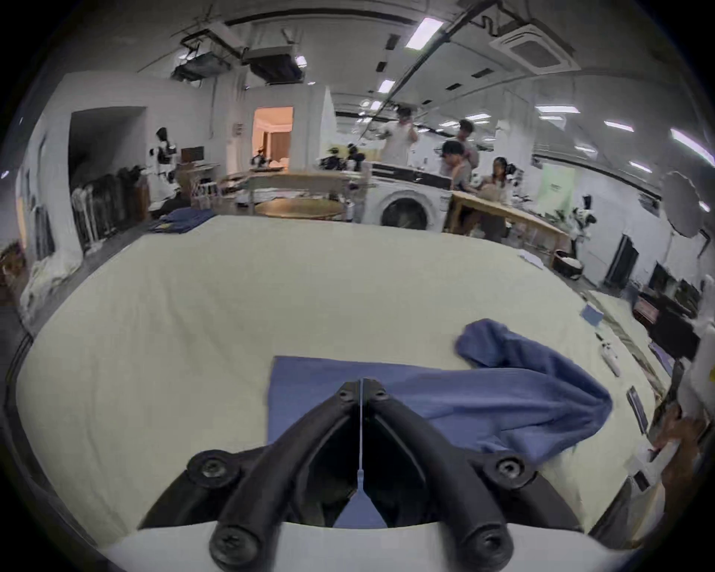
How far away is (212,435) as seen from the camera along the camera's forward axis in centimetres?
16.5

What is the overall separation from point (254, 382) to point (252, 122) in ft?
21.975

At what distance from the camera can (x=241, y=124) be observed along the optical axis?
416.6 centimetres

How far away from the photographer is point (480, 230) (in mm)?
2110

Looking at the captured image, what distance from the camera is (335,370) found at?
0.275 metres

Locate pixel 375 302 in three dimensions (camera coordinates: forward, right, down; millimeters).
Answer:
(418, 35, 33)

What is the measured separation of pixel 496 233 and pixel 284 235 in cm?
227.1

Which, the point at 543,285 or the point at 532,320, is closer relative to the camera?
the point at 532,320

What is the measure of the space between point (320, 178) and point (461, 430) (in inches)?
56.61

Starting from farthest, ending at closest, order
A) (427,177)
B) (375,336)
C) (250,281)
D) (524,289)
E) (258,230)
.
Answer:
(427,177) > (258,230) > (524,289) > (250,281) > (375,336)

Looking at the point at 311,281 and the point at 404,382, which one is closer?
the point at 404,382

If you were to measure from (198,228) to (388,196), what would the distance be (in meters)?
1.088

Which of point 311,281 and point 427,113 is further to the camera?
point 427,113

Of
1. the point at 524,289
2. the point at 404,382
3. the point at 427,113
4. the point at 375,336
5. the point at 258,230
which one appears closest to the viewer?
the point at 404,382

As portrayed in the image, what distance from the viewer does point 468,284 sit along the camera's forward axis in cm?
53.4

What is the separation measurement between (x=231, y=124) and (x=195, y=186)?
236.1 centimetres

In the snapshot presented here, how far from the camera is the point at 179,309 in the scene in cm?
31.1

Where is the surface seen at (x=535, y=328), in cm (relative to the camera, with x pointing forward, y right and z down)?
(40.0, 44.5, 10.5)

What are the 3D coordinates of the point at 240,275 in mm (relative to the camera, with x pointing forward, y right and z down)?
(435, -264, -23)

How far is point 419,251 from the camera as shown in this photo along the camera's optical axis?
2.279 feet

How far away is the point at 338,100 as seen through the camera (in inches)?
227.09

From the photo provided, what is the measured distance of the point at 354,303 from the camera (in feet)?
1.337

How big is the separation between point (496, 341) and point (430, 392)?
0.156 meters
